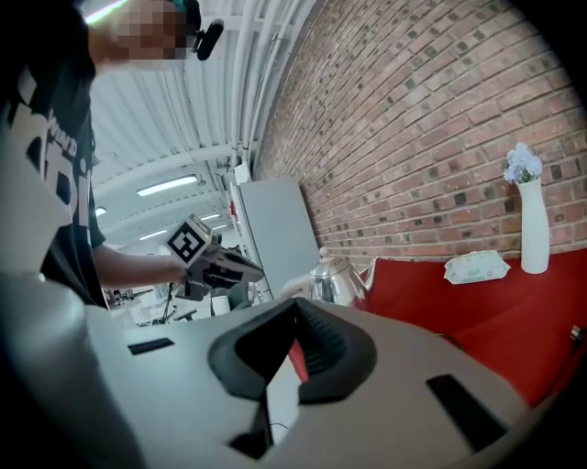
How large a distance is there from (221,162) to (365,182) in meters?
3.001

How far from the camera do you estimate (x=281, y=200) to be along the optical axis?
1.092m

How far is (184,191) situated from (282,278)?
3881mm

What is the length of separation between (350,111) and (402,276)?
2.729 ft

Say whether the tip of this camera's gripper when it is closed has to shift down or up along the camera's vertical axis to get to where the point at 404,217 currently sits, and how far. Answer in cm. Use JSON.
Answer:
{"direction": "up", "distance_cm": 11.2}

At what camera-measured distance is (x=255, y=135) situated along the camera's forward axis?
1.830 m

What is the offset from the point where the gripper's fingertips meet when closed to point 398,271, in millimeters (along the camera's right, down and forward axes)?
(450, 122, 392)

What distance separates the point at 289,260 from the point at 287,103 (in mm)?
1428

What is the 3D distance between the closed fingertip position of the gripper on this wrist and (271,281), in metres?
0.943

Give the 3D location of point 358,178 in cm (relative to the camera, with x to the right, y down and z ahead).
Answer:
(34.7, -28.8, 69.2)

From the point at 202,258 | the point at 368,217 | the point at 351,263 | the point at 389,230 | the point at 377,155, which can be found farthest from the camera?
the point at 351,263

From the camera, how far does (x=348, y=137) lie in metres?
0.655

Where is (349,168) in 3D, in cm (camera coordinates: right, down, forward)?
(31.4, -35.8, 71.9)

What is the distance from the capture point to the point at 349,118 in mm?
591

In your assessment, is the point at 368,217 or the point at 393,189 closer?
the point at 393,189

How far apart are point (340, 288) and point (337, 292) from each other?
0.037 feet

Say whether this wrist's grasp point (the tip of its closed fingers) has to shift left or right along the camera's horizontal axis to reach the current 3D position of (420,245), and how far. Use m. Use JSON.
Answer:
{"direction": "right", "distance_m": 0.552}

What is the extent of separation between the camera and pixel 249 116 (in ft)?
4.409

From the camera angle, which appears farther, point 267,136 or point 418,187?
point 267,136

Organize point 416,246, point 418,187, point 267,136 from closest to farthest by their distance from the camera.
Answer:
point 418,187 → point 416,246 → point 267,136

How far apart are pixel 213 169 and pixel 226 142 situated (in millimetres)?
883

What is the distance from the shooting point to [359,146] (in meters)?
0.610

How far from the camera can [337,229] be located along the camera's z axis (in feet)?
3.209

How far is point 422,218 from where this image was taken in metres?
0.449

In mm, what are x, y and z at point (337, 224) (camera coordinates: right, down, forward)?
(303, -42, 965)

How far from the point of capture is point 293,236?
3.570 feet

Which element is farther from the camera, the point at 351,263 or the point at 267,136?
the point at 267,136
